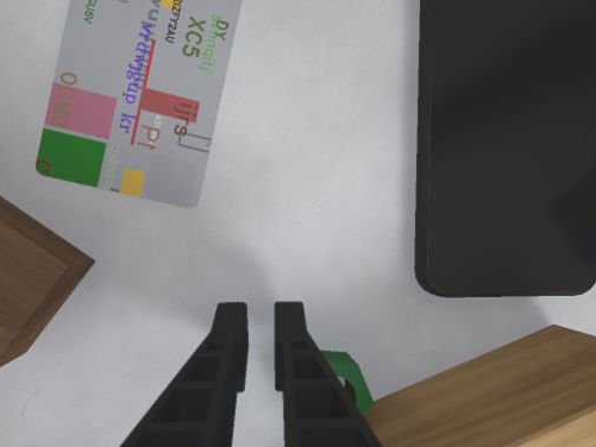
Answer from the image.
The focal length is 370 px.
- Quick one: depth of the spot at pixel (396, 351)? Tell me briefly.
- About 14.2 cm.
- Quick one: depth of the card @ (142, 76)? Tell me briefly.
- About 12.8 cm.
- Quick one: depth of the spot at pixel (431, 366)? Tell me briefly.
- About 14.4 cm.
